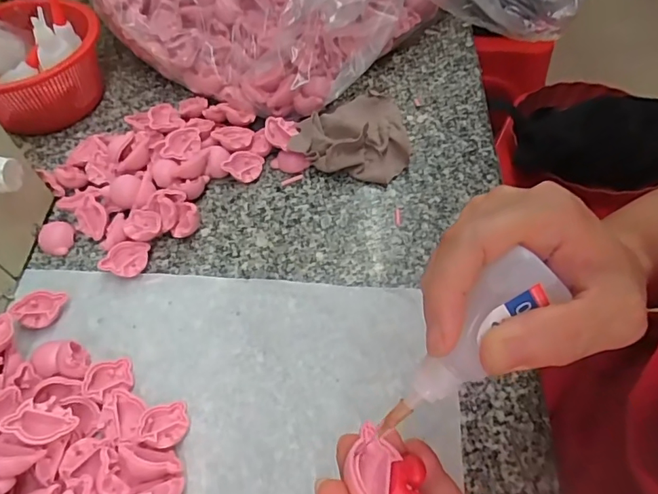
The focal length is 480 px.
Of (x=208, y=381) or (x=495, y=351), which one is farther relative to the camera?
(x=208, y=381)

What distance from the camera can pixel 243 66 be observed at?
469 mm

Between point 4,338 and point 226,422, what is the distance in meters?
0.156

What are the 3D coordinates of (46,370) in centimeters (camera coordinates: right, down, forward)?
(-19.0, 8.3, 32.5)

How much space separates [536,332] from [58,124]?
1.580ft

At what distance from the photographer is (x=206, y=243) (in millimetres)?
398

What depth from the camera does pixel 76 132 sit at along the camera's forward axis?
1.585ft

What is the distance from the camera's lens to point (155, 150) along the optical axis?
1.433 feet

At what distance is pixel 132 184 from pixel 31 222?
8.4cm

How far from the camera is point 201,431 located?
31.1 centimetres

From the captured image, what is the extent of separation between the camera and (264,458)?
30.0cm

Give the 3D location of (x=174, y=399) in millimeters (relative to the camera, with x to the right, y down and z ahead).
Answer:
(-103, 102, 323)

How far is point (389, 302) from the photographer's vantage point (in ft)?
1.184

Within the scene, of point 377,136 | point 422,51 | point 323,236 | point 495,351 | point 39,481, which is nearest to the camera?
point 495,351

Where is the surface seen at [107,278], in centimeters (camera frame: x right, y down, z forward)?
(-17.3, 2.5, 37.7)

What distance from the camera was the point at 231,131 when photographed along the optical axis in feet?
1.447

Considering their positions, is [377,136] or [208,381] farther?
[377,136]

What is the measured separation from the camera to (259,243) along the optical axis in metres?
0.396

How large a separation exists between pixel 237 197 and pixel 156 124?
10.8cm

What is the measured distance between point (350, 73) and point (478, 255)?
13.30 inches

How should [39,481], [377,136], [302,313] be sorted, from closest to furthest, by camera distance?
[39,481] → [302,313] → [377,136]

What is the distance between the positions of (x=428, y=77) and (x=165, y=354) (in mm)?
381

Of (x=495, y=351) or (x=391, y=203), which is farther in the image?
(x=391, y=203)
